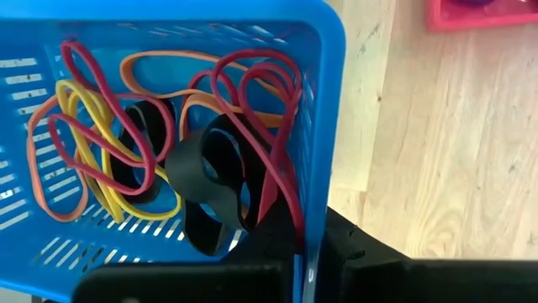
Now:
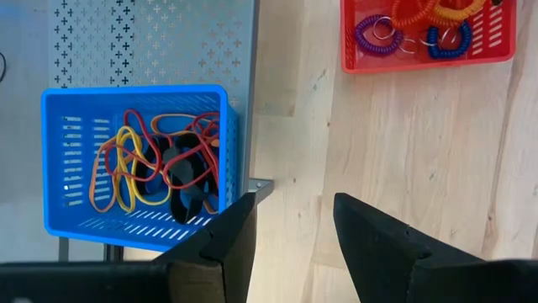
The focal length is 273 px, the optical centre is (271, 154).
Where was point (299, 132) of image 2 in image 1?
[339, 109]
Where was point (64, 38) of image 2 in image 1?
out of view
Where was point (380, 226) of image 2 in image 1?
on the gripper
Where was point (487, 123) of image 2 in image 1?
out of view
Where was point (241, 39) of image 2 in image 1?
out of view
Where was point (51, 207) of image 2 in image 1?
out of view
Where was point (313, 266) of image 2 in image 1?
hidden
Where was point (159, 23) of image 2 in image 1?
out of view
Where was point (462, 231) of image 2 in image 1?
out of view
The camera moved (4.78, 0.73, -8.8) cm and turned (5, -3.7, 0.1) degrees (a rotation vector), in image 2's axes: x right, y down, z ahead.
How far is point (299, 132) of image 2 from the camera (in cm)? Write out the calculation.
In image 1: (339, 109)
Lens distortion: small
With the camera's turn undone = (339, 109) rotated by (-5, 3.7, -0.1) degrees = (357, 132)
Parallax in x = 357 - 299 = 58 px
Pixels from centre = 357 - 271 = 86 px
Depth = (focal length * move right - pixels from centre * move ahead) / parallax = (273 * 4.78 - 86 * (-8.8)) / 58 = (1304.94 - (-756.8)) / 58 = 2061.74 / 58 = 35.5 cm
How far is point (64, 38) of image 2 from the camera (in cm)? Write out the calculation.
In image 1: out of view, so can't triangulate
Depth ~ 26.5 cm
